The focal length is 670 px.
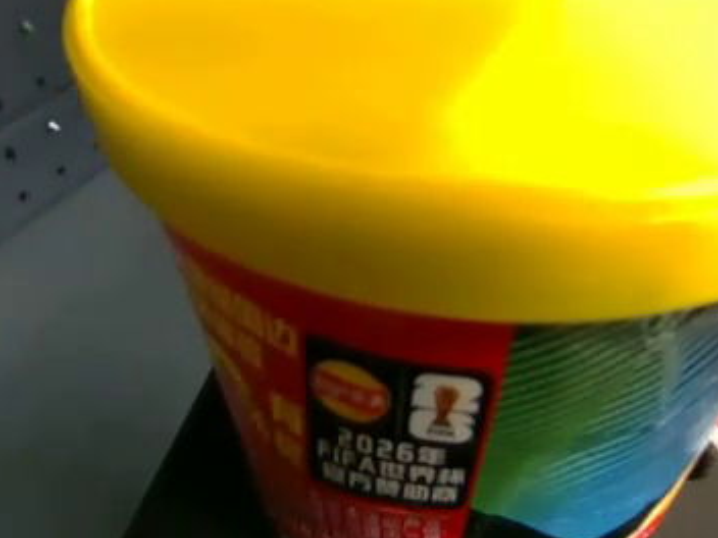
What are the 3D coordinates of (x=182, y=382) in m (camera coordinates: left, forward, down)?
(0.070, 0.262, 0.045)

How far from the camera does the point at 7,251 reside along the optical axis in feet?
1.016

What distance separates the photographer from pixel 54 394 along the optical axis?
252 millimetres

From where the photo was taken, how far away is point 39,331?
0.275 meters

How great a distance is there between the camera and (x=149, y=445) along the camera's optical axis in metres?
0.240

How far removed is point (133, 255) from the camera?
312mm

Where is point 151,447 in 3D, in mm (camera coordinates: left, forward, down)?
(75, 240, 66)

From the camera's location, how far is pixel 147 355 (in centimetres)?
27.0

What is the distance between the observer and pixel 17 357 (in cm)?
26.5

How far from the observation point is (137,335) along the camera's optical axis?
0.277 m

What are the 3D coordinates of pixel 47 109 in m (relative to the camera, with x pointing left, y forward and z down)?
(0.145, 0.316, -0.074)

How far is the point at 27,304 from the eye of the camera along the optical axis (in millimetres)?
287
